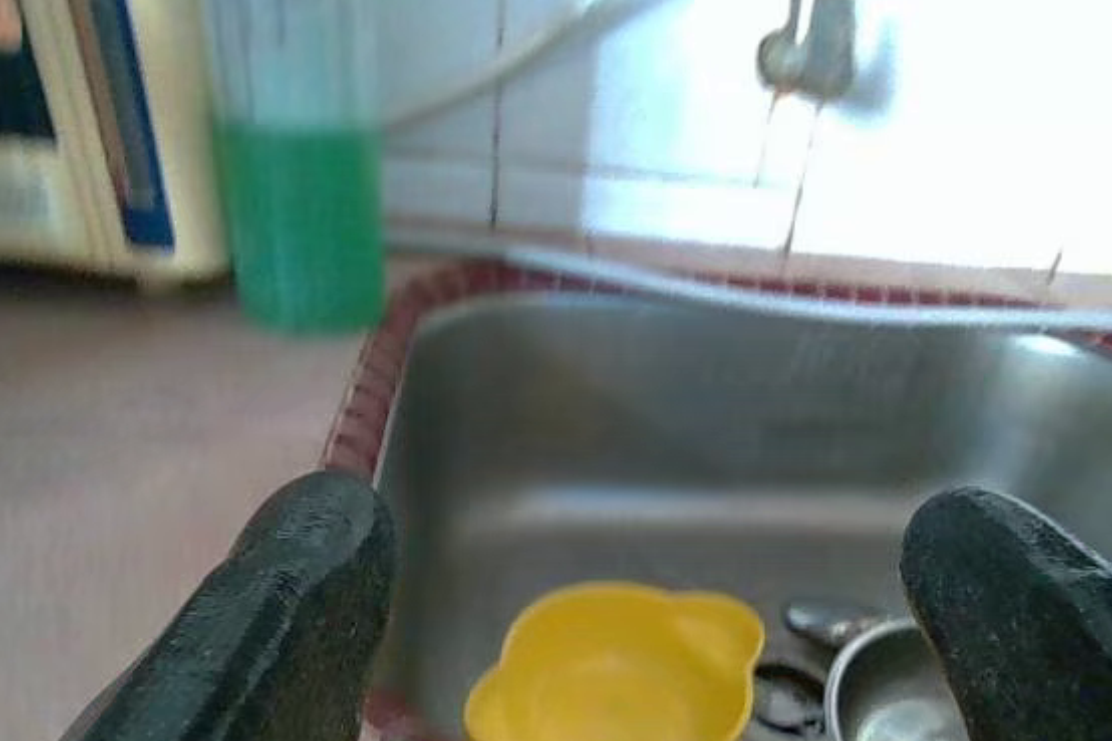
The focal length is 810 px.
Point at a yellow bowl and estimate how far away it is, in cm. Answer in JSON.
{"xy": [609, 685], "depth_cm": 36.8}
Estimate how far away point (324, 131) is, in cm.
29.2
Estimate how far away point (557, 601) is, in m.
0.367
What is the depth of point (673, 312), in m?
0.447
